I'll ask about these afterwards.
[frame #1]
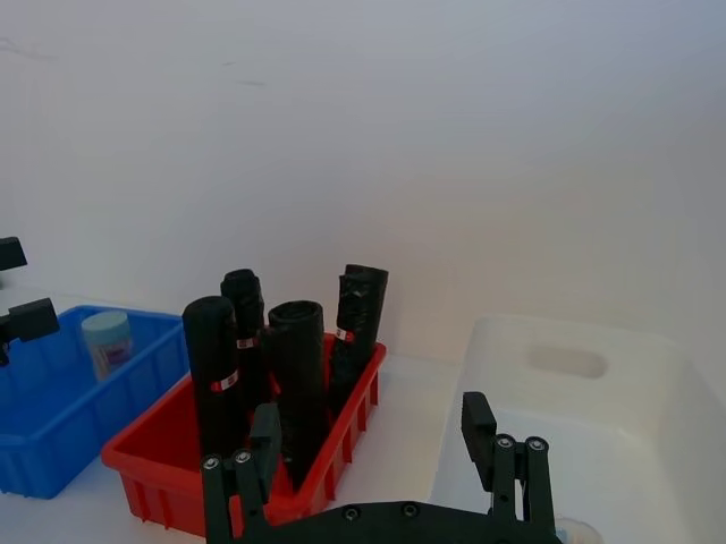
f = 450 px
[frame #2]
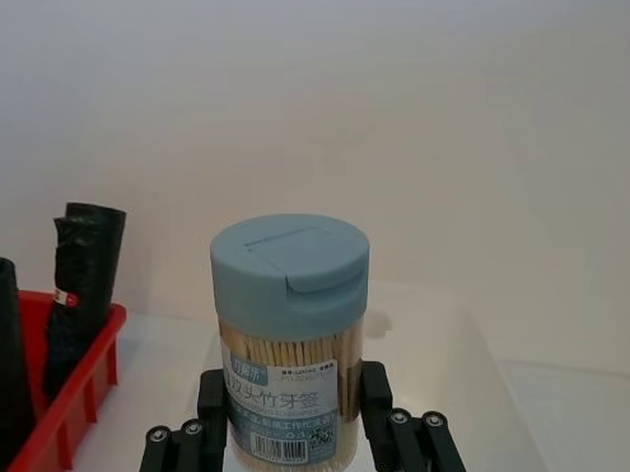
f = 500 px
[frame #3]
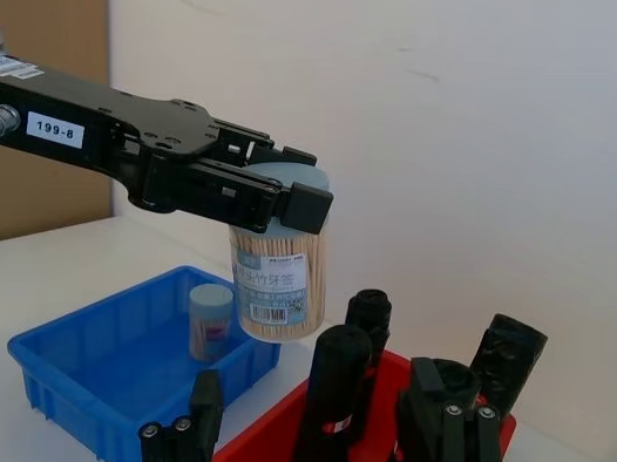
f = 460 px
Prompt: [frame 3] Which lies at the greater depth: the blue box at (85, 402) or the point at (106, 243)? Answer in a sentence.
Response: As for the blue box at (85, 402) and the point at (106, 243), the farther away is the point at (106, 243).

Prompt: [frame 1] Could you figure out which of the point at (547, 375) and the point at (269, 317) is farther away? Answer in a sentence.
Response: As for the point at (547, 375) and the point at (269, 317), the farther away is the point at (547, 375).

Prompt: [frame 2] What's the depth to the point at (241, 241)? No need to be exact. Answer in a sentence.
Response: The point at (241, 241) has a depth from the camera of 142 mm.

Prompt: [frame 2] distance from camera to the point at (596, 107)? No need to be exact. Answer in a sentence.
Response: The point at (596, 107) is at a depth of 433 mm.

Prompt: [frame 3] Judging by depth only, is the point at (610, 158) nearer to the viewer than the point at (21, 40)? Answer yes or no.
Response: Yes

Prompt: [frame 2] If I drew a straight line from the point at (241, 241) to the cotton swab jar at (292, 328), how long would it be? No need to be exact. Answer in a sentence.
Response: The distance separating the point at (241, 241) and the cotton swab jar at (292, 328) is roughly 29 mm.

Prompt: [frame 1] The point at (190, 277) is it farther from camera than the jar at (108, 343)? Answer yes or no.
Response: Yes

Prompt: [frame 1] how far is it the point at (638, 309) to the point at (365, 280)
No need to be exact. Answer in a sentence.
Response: Measured in 3D, the distance from the point at (638, 309) to the point at (365, 280) is 306 mm.

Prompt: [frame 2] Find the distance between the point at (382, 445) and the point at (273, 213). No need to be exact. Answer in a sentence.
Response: Measured point to point, the point at (382, 445) and the point at (273, 213) are 362 mm apart.

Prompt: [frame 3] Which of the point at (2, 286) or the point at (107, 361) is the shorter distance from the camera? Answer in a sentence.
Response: Between the point at (2, 286) and the point at (107, 361), the one that comes first in depth is the point at (107, 361).

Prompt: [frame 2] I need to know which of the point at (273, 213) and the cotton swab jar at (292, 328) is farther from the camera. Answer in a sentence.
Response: Checking the point at (273, 213) against the cotton swab jar at (292, 328), the farther from the camera turns out to be the point at (273, 213).

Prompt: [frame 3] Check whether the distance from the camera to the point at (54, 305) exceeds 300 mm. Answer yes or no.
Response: Yes

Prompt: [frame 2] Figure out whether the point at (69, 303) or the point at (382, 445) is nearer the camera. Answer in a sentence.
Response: The nearer to the camera, of the point at (382, 445) and the point at (69, 303), is the point at (382, 445).

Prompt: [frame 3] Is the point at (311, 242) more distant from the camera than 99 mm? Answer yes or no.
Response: Yes

